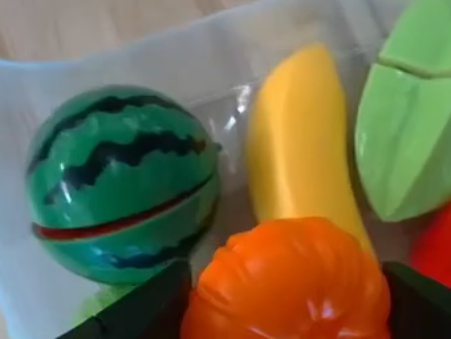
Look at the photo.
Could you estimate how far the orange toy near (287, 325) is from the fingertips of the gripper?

The straight-line distance between the gripper tips and the orange toy near (287, 325) is 2.0 cm.

